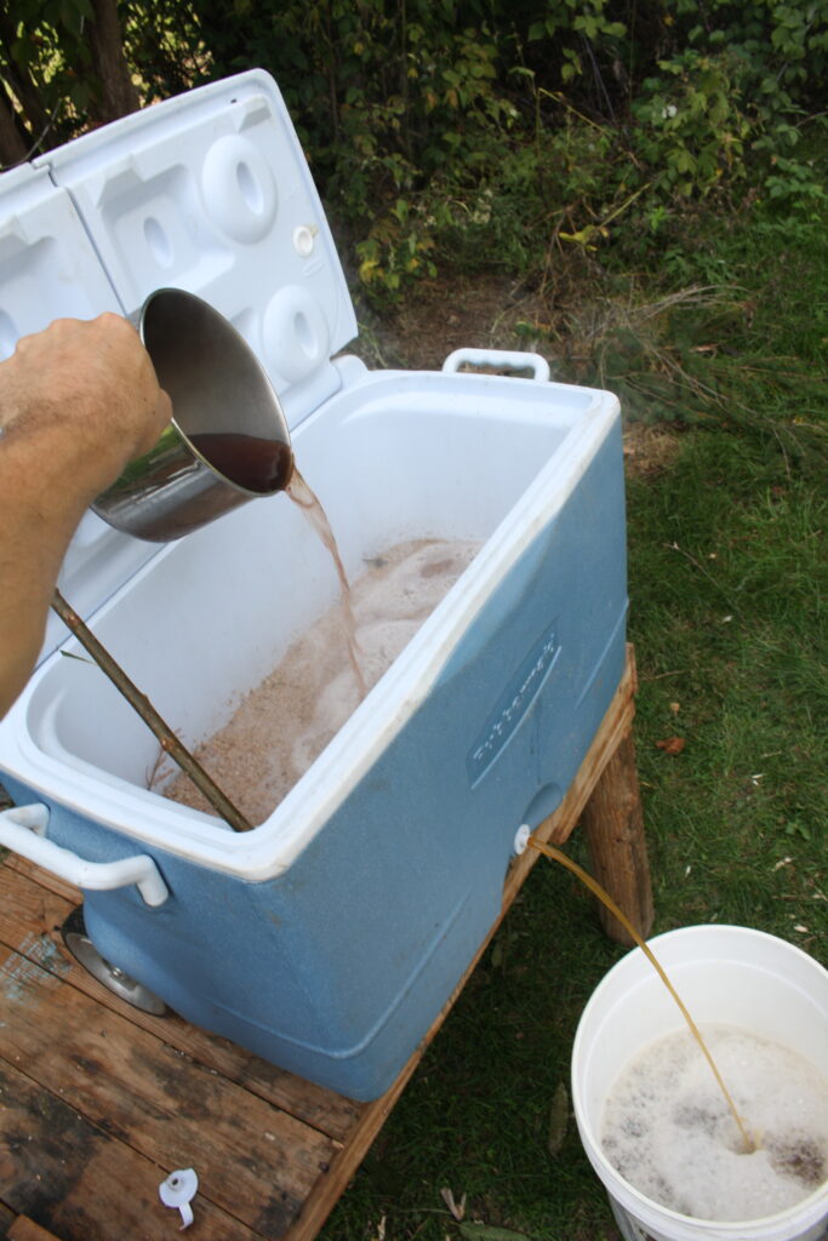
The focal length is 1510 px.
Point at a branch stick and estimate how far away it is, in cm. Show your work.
Pixel: (149, 715)
Edge pixels: (55, 590), (244, 829)
Span in pixels = sqrt((244 - 55)^2 + (829 - 590)^2) = 305 px
Physical span ≈ 29.9 cm
Depth = focal length * physical span / span in pixels = 1510 * 29.9 / 305 = 148.0 cm
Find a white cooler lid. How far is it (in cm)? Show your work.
Pixel: (218, 223)
Edge pixels: (124, 116), (338, 384)
Span in pixels = sqrt((338 - 124)^2 + (384 - 116)^2) = 343 px
Physical span ≈ 40.8 cm
Depth = focal length * physical span / span in pixels = 1510 * 40.8 / 343 = 179.6 cm
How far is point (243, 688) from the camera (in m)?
1.953
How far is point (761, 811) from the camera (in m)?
2.371
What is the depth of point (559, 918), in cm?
230.8
